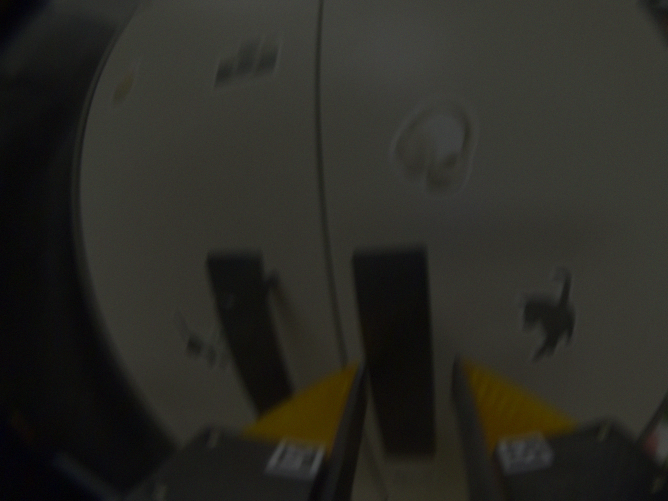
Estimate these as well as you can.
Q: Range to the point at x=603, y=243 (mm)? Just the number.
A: 111
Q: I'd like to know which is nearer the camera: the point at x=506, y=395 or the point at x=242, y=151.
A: point at x=506, y=395
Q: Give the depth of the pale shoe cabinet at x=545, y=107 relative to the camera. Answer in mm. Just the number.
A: 111
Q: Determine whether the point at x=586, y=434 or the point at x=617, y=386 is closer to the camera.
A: point at x=586, y=434
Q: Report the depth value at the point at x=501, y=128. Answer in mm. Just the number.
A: 120
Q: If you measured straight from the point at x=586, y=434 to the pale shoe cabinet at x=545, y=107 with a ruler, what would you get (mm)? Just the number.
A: 161
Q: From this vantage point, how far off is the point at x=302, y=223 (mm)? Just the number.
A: 155
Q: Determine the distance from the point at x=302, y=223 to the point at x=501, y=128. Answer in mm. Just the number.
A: 112
